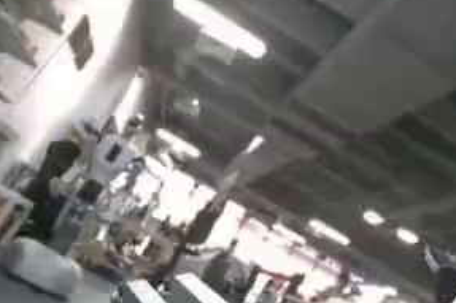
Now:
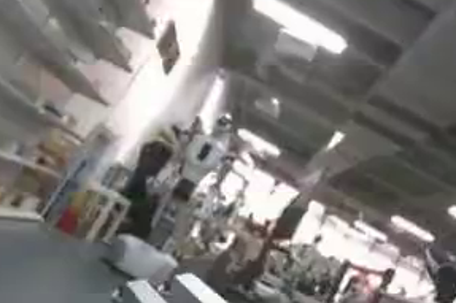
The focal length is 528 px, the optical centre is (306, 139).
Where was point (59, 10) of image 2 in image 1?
out of view
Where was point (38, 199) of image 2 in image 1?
out of view
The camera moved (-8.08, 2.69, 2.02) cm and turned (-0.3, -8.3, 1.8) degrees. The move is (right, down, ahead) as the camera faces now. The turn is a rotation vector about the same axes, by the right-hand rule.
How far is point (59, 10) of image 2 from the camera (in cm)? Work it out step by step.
In image 1: out of view, so can't triangulate
Depth by eye ≈ 325.0 cm
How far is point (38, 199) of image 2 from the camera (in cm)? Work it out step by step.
In image 1: out of view, so can't triangulate
Depth by eye ≈ 428.3 cm
